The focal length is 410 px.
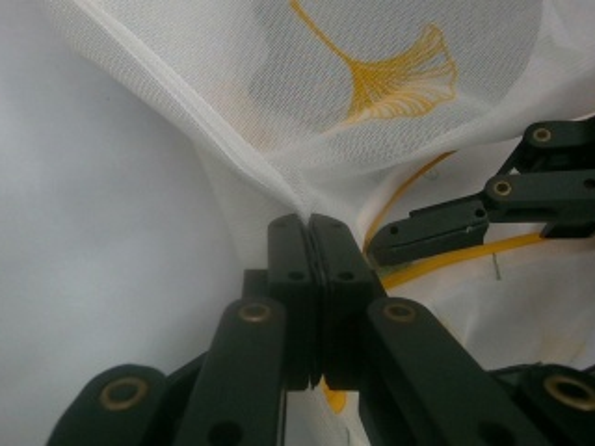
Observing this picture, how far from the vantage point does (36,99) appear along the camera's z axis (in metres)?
0.133

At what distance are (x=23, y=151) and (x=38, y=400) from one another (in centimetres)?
8.1

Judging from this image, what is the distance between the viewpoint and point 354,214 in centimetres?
17.6

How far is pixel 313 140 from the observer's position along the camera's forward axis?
169 mm

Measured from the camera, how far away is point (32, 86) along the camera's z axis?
0.134m

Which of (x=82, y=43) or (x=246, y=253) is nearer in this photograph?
(x=82, y=43)

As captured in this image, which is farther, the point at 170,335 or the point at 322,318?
the point at 170,335

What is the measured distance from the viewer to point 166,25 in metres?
0.154

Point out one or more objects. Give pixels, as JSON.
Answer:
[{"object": "mesh", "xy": [281, 175]}]

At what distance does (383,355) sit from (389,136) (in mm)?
125

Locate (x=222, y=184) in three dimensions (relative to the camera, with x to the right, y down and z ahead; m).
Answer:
(-0.030, -0.015, 0.157)

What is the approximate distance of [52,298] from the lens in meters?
0.126

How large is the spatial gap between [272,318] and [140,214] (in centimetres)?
9.3

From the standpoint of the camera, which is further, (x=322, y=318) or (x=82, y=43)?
(x=82, y=43)

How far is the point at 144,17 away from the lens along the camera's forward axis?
0.495ft

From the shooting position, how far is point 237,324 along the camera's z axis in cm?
6.7

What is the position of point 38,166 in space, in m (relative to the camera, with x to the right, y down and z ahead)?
(-0.088, -0.019, 0.130)

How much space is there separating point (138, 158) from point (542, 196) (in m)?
0.135
